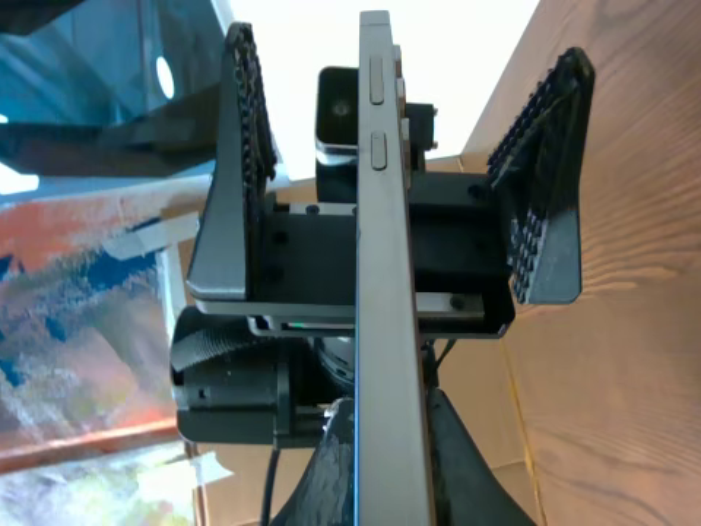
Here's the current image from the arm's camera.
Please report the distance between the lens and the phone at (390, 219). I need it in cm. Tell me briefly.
The phone at (390, 219) is at a depth of 9.1 cm.
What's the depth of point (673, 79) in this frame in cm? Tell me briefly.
The scene depth at point (673, 79) is 35.8 cm.
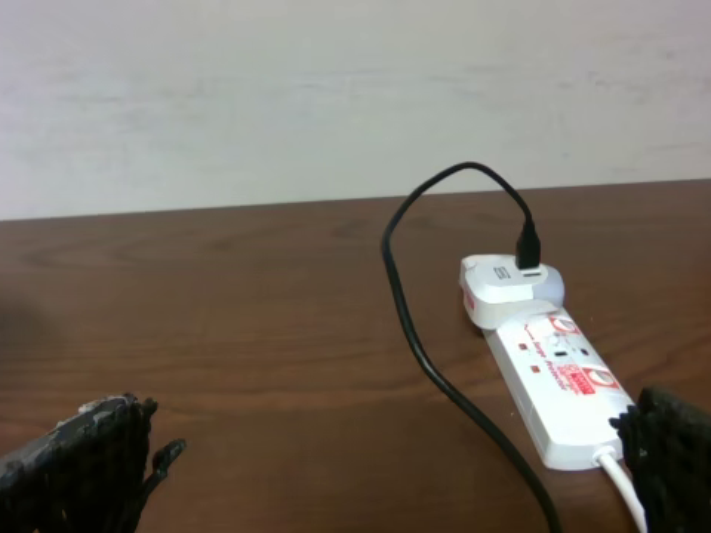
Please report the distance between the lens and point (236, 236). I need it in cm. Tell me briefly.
Point (236, 236) is at a depth of 55.1 cm.
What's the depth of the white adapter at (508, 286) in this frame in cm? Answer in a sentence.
The scene depth at the white adapter at (508, 286) is 34.4 cm.
